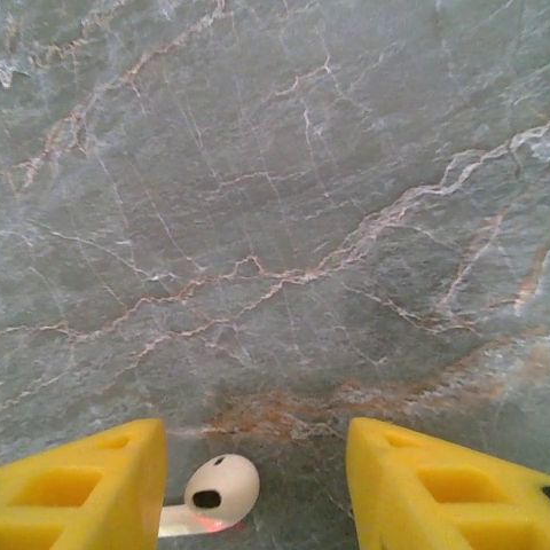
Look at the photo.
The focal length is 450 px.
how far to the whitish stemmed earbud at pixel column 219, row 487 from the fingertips 0.5 inches
